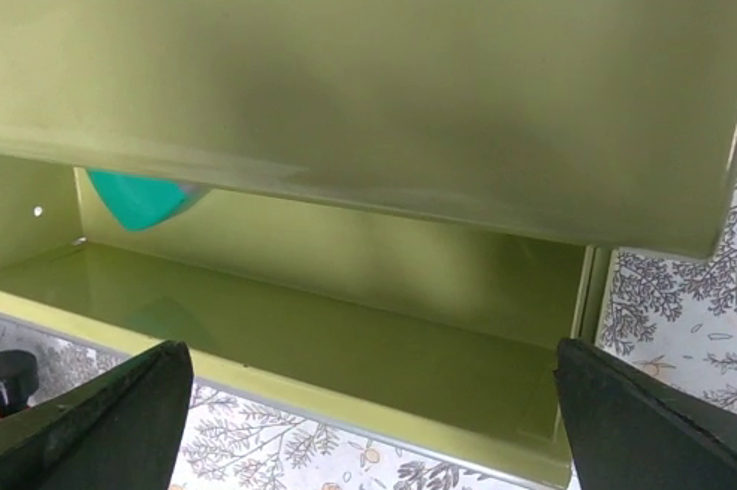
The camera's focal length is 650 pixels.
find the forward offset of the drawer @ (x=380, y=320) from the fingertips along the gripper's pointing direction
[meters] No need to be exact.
0.06 meters.

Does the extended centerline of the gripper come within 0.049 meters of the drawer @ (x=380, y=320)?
Nope.

